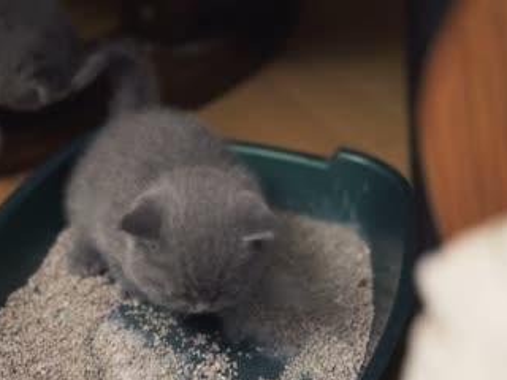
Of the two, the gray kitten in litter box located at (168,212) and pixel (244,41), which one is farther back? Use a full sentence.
Seen from the camera, of the gray kitten in litter box located at (168,212) and pixel (244,41) the further one is pixel (244,41).
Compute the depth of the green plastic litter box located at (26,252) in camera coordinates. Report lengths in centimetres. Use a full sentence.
Along the camera's viewing axis, the green plastic litter box located at (26,252) is 96.9 cm out.
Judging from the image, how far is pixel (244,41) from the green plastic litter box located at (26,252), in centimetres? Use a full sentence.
The Euclidean distance from pixel (244,41) to the green plastic litter box located at (26,252) measures 28.3 cm.
